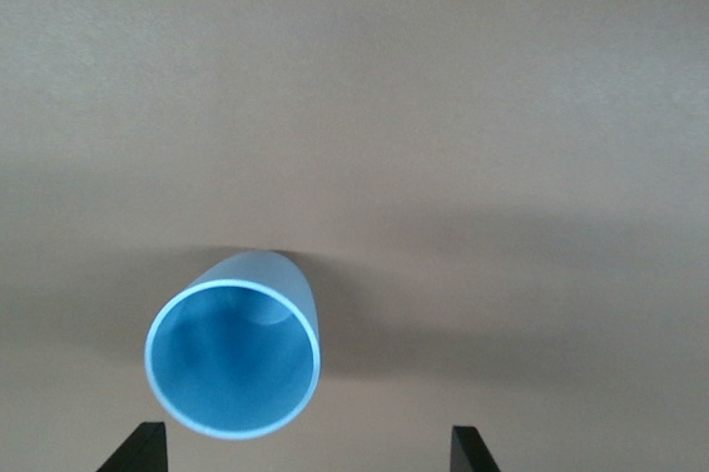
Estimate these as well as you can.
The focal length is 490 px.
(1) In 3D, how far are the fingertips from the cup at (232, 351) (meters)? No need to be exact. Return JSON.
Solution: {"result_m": 0.14}
